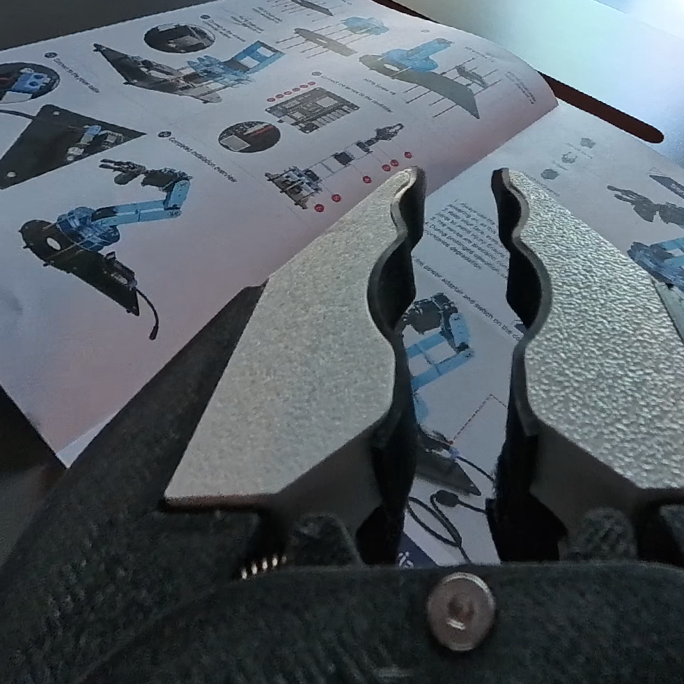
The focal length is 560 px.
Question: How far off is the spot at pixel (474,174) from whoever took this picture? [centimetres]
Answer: 25.3

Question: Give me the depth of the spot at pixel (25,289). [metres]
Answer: 0.201

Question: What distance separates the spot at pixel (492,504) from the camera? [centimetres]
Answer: 17.2

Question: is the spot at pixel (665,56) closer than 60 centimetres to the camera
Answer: Yes

